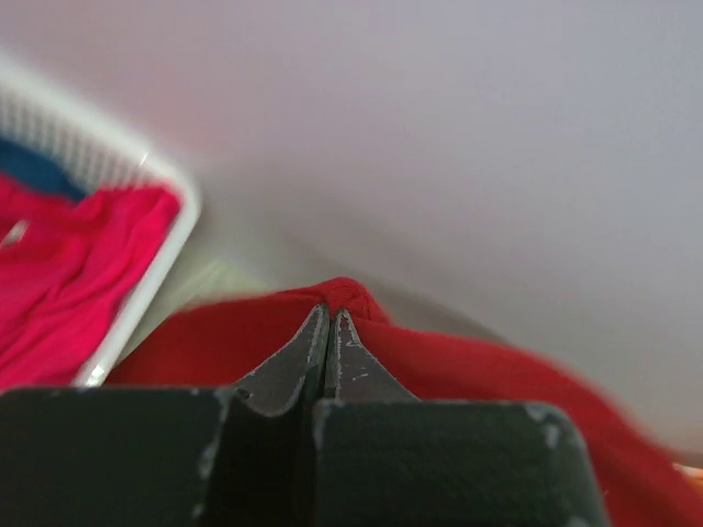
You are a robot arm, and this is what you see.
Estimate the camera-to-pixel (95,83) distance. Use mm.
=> 316 mm.
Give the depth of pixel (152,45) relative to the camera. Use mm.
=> 266 mm.
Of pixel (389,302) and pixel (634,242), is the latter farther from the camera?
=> No.
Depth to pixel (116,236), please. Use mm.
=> 350 mm.
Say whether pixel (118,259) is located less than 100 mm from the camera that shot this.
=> No.
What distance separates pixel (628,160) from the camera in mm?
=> 222 mm.
